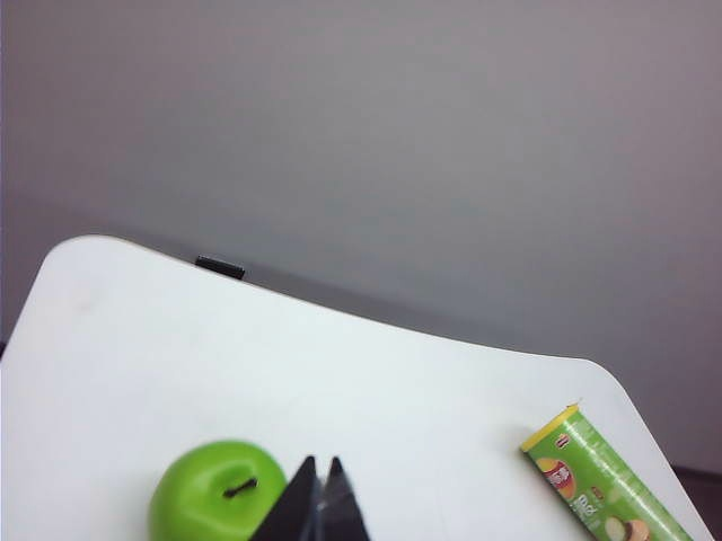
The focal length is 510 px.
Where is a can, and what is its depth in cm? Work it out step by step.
Location: (580, 464)
Edges: (578, 516), (631, 470)
Size in pixels = √((631 - 578)² + (516 - 470)²) = 70 px
Real size ≈ 6.5 cm
Depth = focal length × real size / size in pixels = 510 × 6.5 / 70 = 47.4 cm
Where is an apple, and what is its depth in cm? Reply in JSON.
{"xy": [219, 490], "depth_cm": 29.0}
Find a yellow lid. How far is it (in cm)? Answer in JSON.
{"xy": [547, 428], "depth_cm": 49.8}
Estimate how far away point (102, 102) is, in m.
0.699
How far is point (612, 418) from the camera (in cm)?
66.2
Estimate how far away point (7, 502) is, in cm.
29.1
